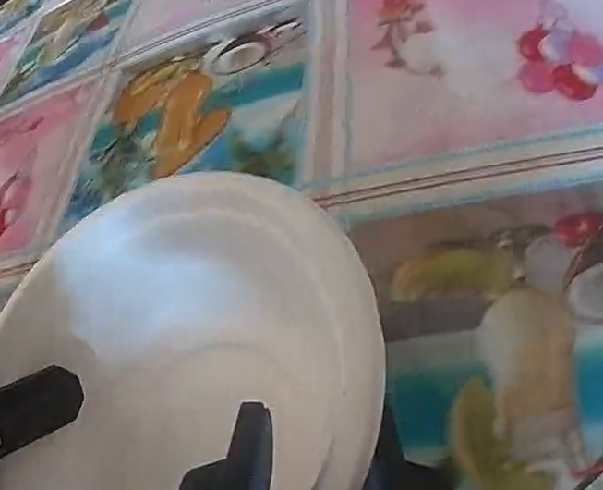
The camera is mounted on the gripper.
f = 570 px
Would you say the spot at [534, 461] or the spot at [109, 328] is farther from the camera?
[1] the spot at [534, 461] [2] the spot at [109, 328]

[2]

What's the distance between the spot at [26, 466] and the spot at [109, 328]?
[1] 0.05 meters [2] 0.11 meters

[1]

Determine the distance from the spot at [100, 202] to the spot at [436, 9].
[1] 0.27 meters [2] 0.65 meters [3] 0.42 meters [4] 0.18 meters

[4]

